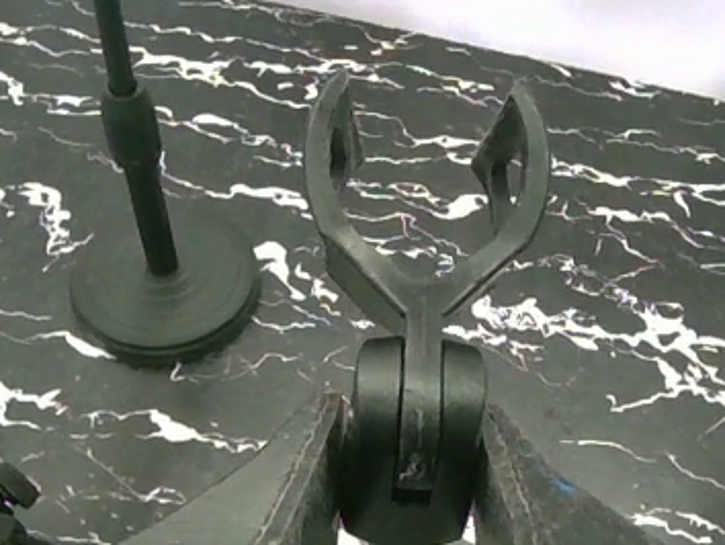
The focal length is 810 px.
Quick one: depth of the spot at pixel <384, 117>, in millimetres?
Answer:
598 millimetres
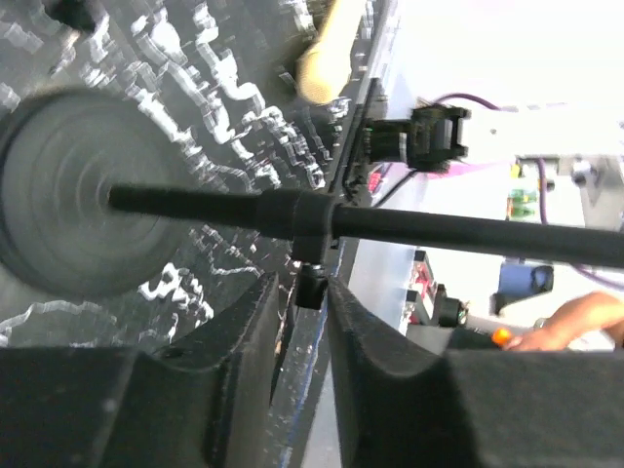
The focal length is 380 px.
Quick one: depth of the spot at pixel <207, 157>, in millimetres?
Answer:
288 millimetres
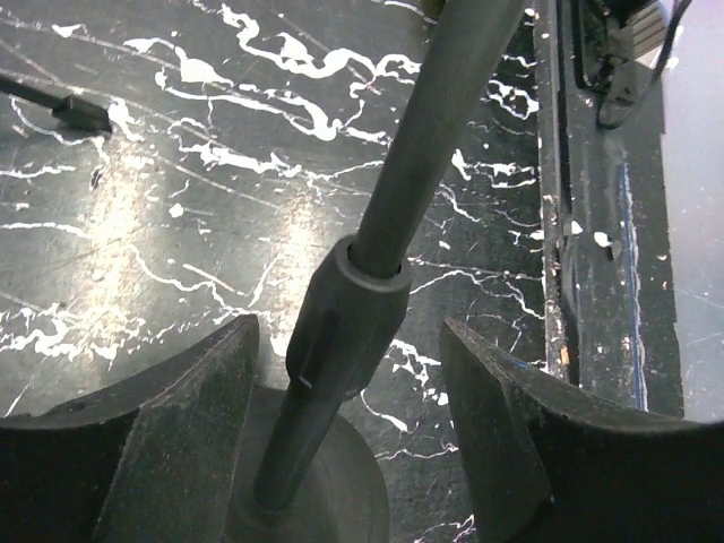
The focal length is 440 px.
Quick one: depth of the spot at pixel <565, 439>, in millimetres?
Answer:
64 millimetres
